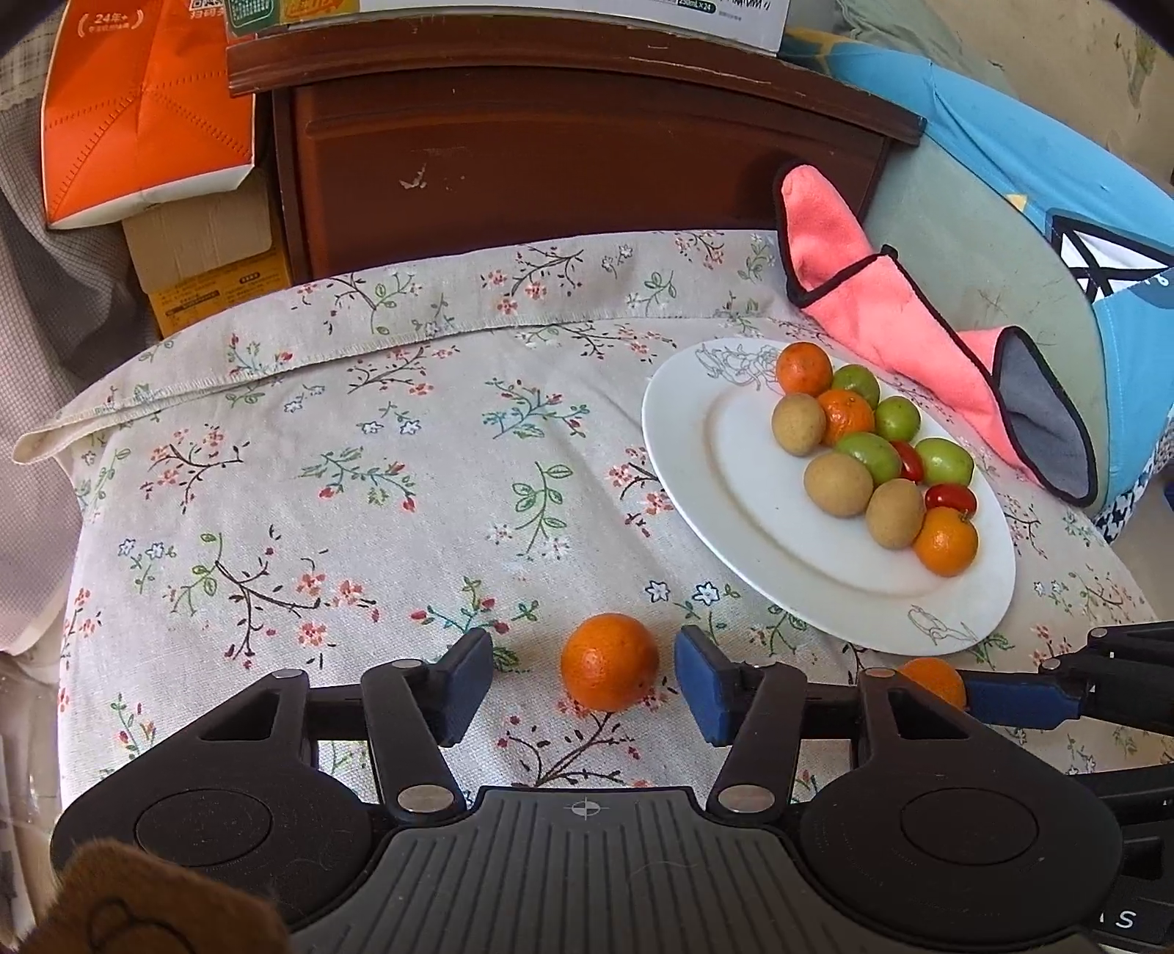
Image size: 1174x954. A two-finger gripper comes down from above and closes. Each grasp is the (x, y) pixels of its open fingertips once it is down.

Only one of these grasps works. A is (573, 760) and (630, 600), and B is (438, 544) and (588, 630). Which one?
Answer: A

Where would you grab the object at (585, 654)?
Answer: [[531, 645], [678, 703]]

